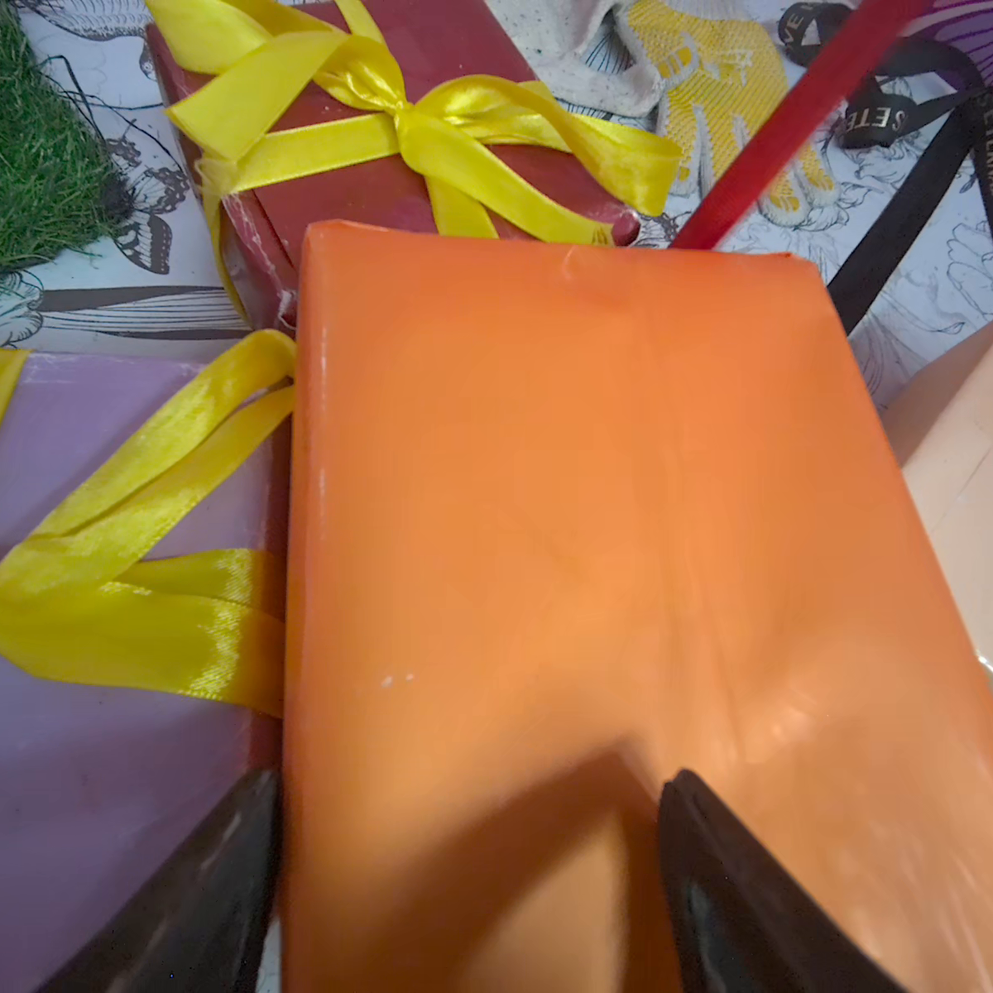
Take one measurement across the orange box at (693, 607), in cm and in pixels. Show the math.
Actual size ≈ 13.3 cm
Edges: (289, 607), (954, 607)
Apparent size = 954 − 289 = 665 px
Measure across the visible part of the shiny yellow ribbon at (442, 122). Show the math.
Actual size ≈ 14.4 cm
Edges: (174, 122), (608, 122)
Apparent size = 608 − 174 = 434 px
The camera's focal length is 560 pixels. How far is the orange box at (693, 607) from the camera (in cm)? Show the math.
Depth = focal length × actual size ÷ apparent size = 560 × 13.3 ÷ 665 = 11.2 cm
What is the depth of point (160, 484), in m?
0.12
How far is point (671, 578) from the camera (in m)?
0.11
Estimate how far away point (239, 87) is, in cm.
16.1
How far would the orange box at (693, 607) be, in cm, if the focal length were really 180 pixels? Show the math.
Depth = focal length × actual size ÷ apparent size = 180 × 13.3 ÷ 665 = 3.6 cm
